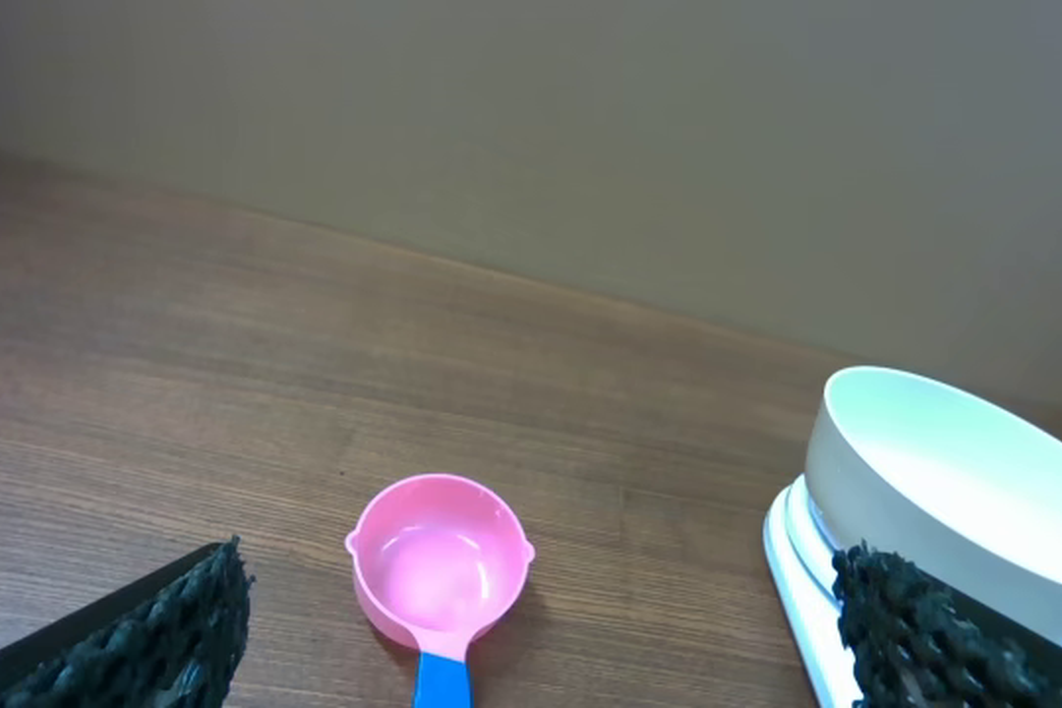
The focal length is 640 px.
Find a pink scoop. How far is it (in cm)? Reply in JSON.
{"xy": [441, 567], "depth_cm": 29.5}
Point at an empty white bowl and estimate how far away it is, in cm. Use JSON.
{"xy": [990, 506], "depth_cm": 36.7}
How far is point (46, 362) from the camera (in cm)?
35.2
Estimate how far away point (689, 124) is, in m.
0.55
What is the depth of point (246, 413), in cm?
36.0
